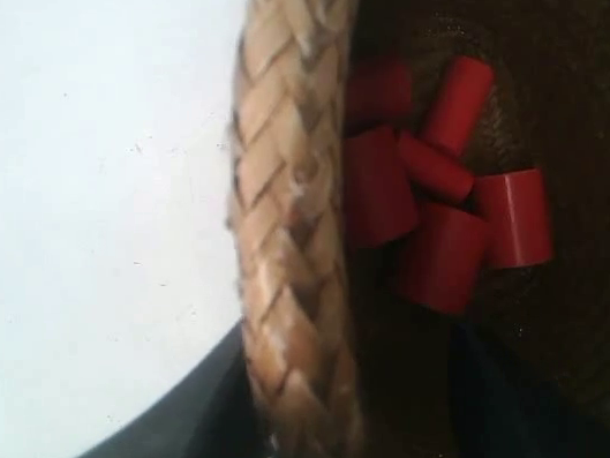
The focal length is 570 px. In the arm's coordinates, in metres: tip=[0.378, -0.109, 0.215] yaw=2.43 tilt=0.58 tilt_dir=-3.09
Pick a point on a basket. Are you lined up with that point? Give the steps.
Basket: at (602, 45)
Spot straight below the gripper: (195, 276)
Error right in the picture ≈ 0.171 m
Error up in the picture ≈ 0.114 m
Picture right, in the arm's axes = (cos(yaw), sin(yaw)) = (cos(2.43), sin(2.43)) = (-0.757, 0.653)
Picture up, in the arm's axes = (-sin(yaw), cos(yaw)) = (-0.653, -0.757)
Move = error right · picture right + error up · picture up = 0.171 · (-0.757, 0.653) + 0.114 · (-0.653, -0.757) = (-0.204, 0.025) m
Goal = tip + move = (0.378, -0.109) + (-0.204, 0.025) = (0.174, -0.084) m
Distance to move = √((-0.204)² + 0.025²) = 0.206 m
Lined up (within 0.02 m)? 0.206 ≥ 0.02, so no
